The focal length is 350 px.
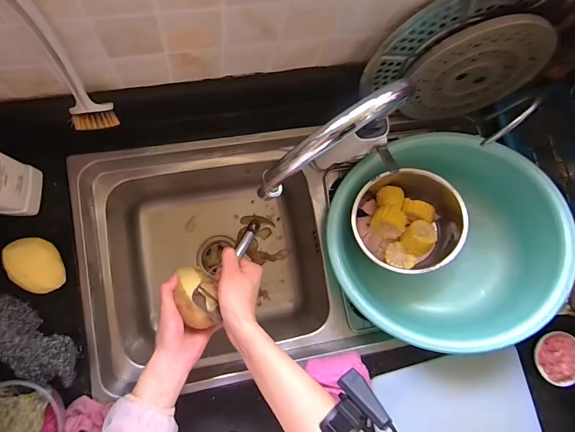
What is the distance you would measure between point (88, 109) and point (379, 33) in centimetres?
42.0

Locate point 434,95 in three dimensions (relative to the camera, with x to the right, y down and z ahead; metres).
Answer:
(0.254, -0.210, 0.631)

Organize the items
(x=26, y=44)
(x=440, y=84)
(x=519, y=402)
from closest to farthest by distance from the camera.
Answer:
(x=26, y=44), (x=440, y=84), (x=519, y=402)

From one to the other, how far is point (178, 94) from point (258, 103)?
0.140 meters

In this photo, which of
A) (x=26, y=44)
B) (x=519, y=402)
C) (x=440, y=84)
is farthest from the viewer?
(x=519, y=402)

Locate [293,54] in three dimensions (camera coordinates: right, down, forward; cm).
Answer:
(0.6, -24.0, 51.8)

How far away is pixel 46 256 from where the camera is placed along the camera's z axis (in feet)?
1.649

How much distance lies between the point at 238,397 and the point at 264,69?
537 mm

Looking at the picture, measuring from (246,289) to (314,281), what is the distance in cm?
35.5

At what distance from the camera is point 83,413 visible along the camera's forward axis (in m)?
0.505

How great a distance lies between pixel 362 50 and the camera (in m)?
0.538

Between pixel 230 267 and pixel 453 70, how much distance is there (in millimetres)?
471

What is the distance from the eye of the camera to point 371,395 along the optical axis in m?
0.428

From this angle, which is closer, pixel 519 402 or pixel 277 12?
pixel 277 12

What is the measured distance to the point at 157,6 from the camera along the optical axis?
0.364m

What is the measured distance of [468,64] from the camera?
1.884 feet

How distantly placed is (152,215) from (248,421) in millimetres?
474

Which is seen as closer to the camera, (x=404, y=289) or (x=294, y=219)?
(x=404, y=289)

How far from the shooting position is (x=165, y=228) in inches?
31.38

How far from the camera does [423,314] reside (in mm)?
690

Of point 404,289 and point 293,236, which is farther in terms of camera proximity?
point 293,236

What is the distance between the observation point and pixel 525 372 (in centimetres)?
67.6

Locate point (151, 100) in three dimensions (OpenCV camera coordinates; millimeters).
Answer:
(-232, -196, 571)
